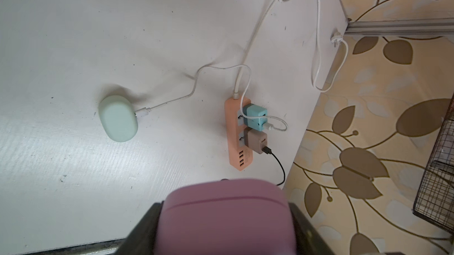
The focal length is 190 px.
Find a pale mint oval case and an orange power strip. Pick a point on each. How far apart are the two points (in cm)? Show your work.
Pale mint oval case: pixel (116, 110), depth ≈ 23.8 cm
Orange power strip: pixel (240, 153), depth ≈ 41.5 cm
Difference across the image ≈ 19.7 cm
Depth difference = 41.5 − 23.8 = 17.7 cm
Total distance = √(difference across the image² + depth difference²) = √(19.7² + 17.7²) = 26.5 cm
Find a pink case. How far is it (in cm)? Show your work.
Position in the image: (226, 228)
Edge pixels: (157, 226), (293, 226)
Apparent size = 293 − 157 = 136 px
Actual size ≈ 5.1 cm
Depth = focal length × actual size / apparent size = 190 × 5.1 / 136 = 7.1 cm
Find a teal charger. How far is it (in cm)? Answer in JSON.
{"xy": [252, 109], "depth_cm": 36.3}
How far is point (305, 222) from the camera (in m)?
0.077
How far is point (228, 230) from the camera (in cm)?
6.5
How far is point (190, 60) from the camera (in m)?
0.313
